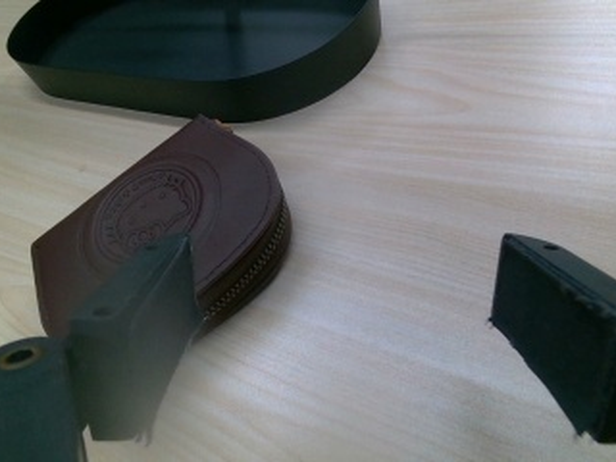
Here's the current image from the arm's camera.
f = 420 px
In this picture, how far from the camera is the brown coin pouch near (189, 210)? [centimetres] Digits only. Answer: 16.8
Let me know the depth of point (68, 426). [centimetres] Digits only. Answer: 4.9
Is point (276, 83) at a shallower depth than point (25, 183)? True or false? Answer: True
Is point (434, 131) set back farther from the camera than point (191, 31)? True or false? Answer: False
